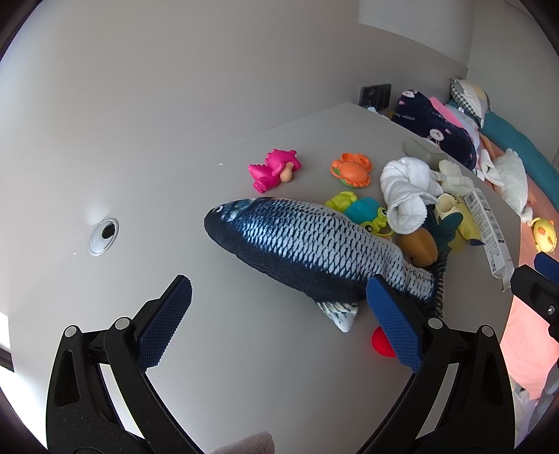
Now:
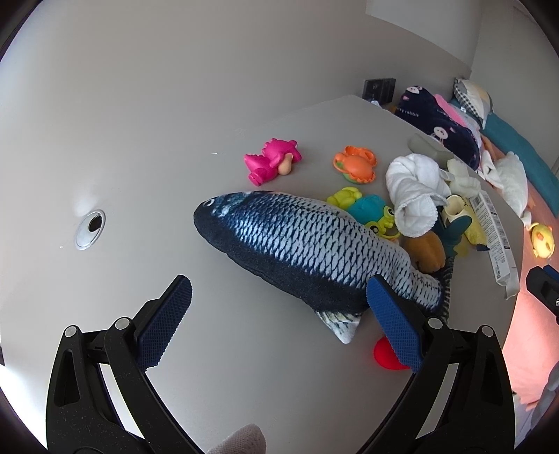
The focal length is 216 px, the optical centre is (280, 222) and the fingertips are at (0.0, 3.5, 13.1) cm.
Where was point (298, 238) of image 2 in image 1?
[298, 237]
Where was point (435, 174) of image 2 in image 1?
[425, 175]
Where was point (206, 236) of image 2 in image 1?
[217, 239]
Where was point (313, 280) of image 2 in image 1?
[313, 274]
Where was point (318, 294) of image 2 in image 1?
[318, 287]
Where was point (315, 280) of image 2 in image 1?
[315, 273]
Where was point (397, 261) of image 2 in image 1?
[389, 255]
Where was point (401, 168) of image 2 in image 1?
[394, 171]
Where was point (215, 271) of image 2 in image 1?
[224, 271]
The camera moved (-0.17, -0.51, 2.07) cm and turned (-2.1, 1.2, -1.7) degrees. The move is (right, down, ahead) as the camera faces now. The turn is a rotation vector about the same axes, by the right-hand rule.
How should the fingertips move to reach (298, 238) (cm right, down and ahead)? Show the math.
In image 1: (298, 237)
Lens distortion: small
Corrected for the turn = (298, 237) rotated by (2.1, -1.2, 1.7) degrees = (293, 230)
Shift in y = 230 - 238 = -8 px, too small to triangulate
Depth by eye ≈ 14.9 cm
Right of the camera = (x - centre x) · depth / focal length = (298 - 280) · 14.9 / 216 = 1.2 cm
Down from the camera = (y - centre y) · depth / focal length = (238 - 222) · 14.9 / 216 = 1.1 cm
Offset = (right, down, depth) - fingertips = (1.2, 1.1, 14.9) - (0.0, 3.5, 13.1) = (1.2, -2.4, 1.8) cm
Would closing now pinch that exact spot? no
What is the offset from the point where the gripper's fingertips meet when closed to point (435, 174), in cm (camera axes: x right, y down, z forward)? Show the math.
In image 1: (425, 175)
Lens distortion: too large to triangulate
Depth by eye ≈ 19.0 cm
Right of the camera ≈ 17.1 cm
Down from the camera ≈ -5.3 cm
Offset = (right, down, depth) - fingertips = (17.1, -5.3, 19.0) - (0.0, 3.5, 13.1) = (17.1, -8.8, 5.9) cm
Would closing now pinch that exact spot? no
